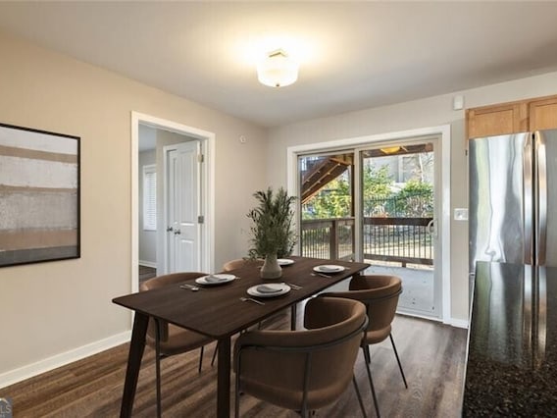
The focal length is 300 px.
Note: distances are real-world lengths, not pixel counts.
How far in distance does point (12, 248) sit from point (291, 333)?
2166 millimetres

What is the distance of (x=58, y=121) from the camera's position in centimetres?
236

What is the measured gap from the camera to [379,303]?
6.13 ft

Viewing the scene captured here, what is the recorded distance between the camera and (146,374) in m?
2.26

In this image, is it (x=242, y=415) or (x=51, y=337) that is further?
(x=51, y=337)

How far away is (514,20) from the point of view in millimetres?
2066

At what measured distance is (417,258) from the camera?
12.0 ft

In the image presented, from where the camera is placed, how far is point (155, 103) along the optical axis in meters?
3.09

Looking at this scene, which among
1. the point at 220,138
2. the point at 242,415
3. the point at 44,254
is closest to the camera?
the point at 242,415

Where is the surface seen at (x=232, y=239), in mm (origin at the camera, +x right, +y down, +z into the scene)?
(-621, 416, 4085)

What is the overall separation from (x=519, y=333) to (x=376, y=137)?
316 centimetres

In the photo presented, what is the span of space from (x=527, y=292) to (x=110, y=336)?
304cm

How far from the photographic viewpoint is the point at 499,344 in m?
0.82

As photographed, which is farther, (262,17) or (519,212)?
(519,212)

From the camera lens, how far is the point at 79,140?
2495 mm

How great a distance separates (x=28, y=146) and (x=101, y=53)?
916mm

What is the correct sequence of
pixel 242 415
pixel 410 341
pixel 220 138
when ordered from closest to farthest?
pixel 242 415
pixel 410 341
pixel 220 138

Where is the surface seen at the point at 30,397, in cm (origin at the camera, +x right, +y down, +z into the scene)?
(-165, 126, 195)

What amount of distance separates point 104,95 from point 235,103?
55.4 inches

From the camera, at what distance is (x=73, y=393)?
2.01 m

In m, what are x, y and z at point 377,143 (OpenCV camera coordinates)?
(1.21, -0.81, 3.83)

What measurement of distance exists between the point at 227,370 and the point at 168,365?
59.4 inches

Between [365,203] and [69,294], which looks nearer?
[69,294]
